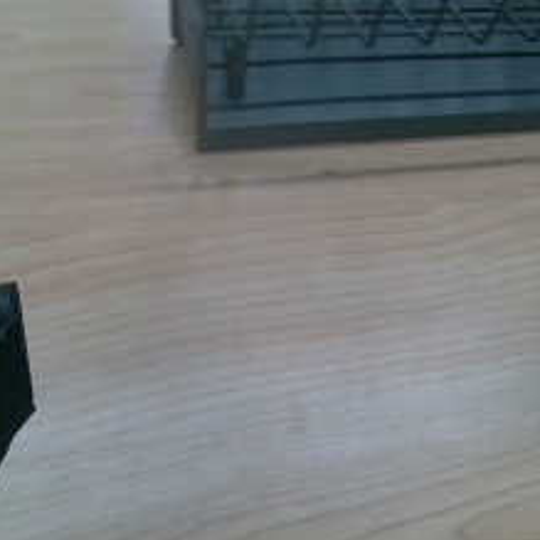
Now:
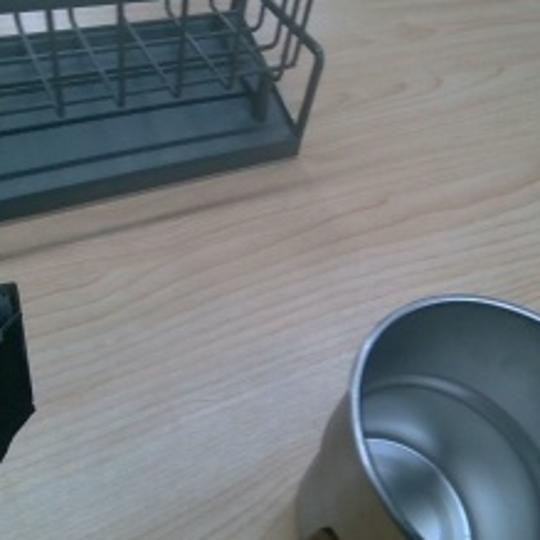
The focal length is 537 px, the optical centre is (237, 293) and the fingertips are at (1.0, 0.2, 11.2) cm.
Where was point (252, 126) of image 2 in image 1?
out of view
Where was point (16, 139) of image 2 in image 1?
[342, 67]
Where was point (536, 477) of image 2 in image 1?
out of view
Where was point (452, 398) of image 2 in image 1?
out of view
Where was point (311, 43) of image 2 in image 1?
out of view
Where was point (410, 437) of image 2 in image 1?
out of view
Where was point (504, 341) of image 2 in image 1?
out of view
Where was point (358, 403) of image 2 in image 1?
out of view
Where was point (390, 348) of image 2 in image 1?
out of view
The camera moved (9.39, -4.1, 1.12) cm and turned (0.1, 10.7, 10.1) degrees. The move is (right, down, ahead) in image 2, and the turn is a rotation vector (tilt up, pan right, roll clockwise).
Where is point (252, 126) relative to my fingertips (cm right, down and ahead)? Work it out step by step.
Same point in image 1: out of view, so can't triangulate
Estimated depth ~ 29.2 cm
Right of the camera = (x - centre x) * depth / focal length = (252 - 237) * 29.2 / 537 = 0.8 cm
Down from the camera = (y - centre y) * depth / focal length = (126 - 293) * 29.2 / 537 = -9.1 cm
Offset = (right, down, depth) - fingertips = (0.8, -9.1, 29.2) - (1.0, 0.2, 11.2) = (-0.2, -9.3, 18.0) cm
Would closing now pinch that exact spot? no
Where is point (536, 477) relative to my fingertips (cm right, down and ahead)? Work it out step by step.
Same point in image 1: out of view, so can't triangulate
Estimated depth ~ 16.4 cm
Right of the camera = (x - centre x) * depth / focal length = (536 - 237) * 16.4 / 537 = 9.1 cm
Down from the camera = (y - centre y) * depth / focal length = (477 - 293) * 16.4 / 537 = 5.6 cm
Offset = (right, down, depth) - fingertips = (9.1, 5.6, 16.4) - (1.0, 0.2, 11.2) = (8.1, 5.4, 5.2) cm
Would closing now pinch that exact spot? no
